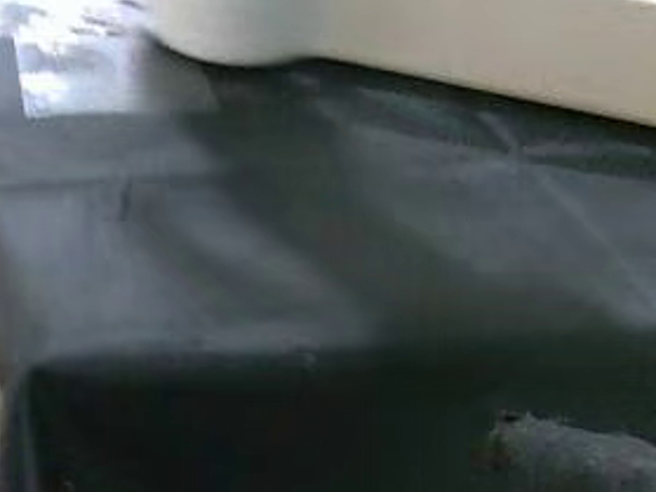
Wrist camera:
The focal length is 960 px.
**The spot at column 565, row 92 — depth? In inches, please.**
Approximately 11.3 in.

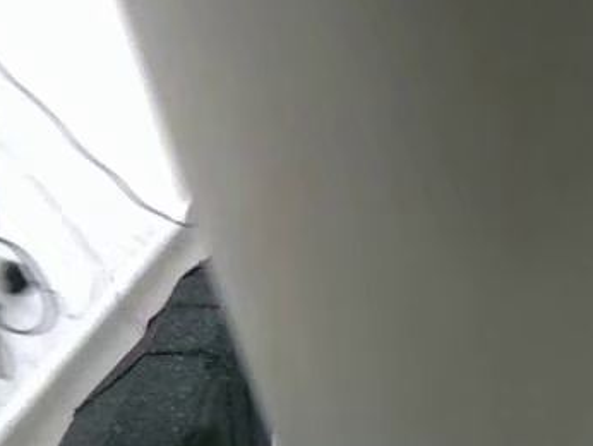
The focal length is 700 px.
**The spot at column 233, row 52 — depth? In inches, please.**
Approximately 1.9 in.

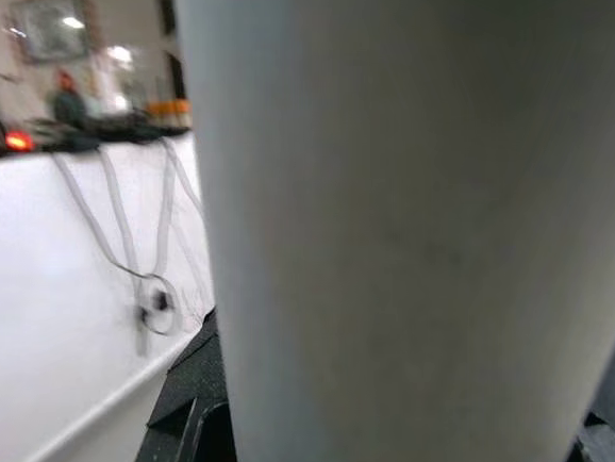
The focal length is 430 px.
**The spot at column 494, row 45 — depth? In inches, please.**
Approximately 1.5 in.

